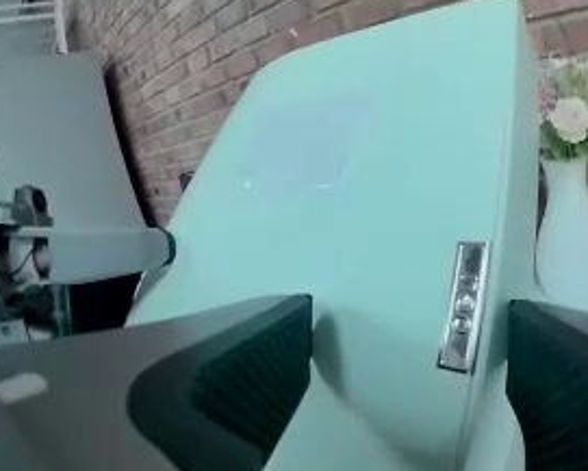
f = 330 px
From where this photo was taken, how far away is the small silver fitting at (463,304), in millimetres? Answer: About 82 mm
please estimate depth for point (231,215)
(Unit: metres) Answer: About 0.158 m
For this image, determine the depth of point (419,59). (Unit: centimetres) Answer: About 11.0 cm
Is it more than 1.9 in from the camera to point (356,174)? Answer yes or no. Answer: Yes
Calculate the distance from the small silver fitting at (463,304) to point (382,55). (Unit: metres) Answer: About 0.107 m
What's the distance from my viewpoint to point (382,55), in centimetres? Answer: About 12.3 cm
